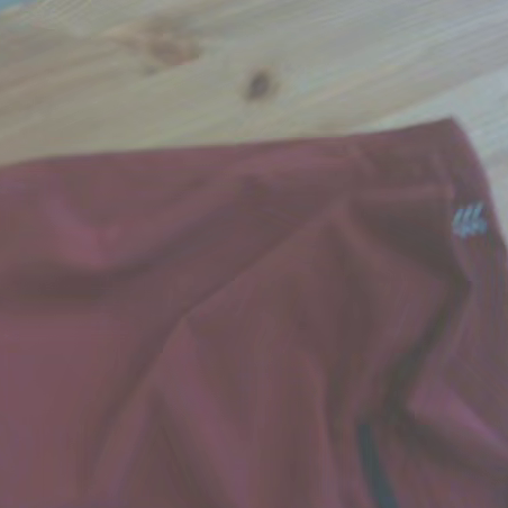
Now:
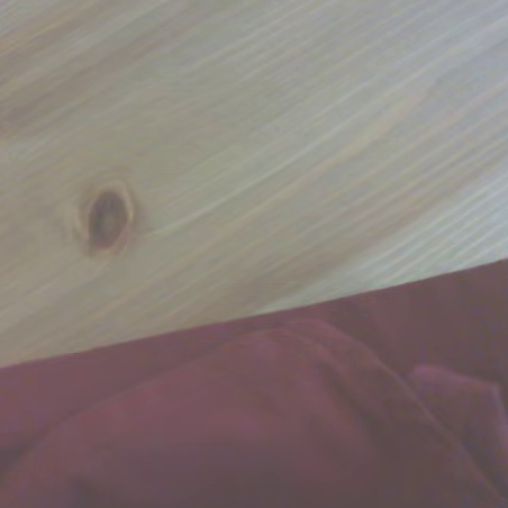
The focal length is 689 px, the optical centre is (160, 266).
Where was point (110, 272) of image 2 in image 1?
[259, 108]
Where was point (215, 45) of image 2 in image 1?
[325, 14]
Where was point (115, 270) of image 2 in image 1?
[261, 107]
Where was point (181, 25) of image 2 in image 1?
[309, 2]
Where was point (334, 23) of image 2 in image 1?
[387, 13]
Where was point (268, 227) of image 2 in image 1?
[341, 98]
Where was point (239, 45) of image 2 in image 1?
[338, 16]
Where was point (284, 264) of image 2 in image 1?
[347, 115]
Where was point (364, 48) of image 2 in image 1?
[400, 27]
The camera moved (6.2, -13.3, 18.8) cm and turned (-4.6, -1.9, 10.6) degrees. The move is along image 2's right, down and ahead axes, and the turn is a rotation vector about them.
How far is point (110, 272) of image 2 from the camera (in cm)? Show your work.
Same point in image 1: (259, 108)
Lens distortion: small
Corrected for the turn = (259, 108) rotated by (4.6, 1.9, -10.6) degrees = (248, 30)
Parallax in y = 30 - 272 = -242 px
Pixels from centre = 30 - 266 = -236 px
Depth = (focal length * move down - pixels from centre * move ahead) / parallax = (689 * (-13.3) - (-236) * 18.8) / (-242) = (-9163.7 - (-4436.8)) / (-242) = -4726.9 / (-242) = 19.5 cm
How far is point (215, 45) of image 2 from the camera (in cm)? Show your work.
Same point in image 1: (325, 14)
Lens distortion: small
Corrected for the turn = (325, 14) rotated by (4.6, 1.9, -10.6) degrees = (299, -82)
Parallax in y = -82 - 45 = -127 px
Pixels from centre = -82 - 266 = -348 px
Depth = (focal length * move down - pixels from centre * move ahead) / parallax = (689 * (-13.3) - (-348) * 18.8) / (-127) = (-9163.7 - (-6542.4)) / (-127) = -2621.3 / (-127) = 20.6 cm
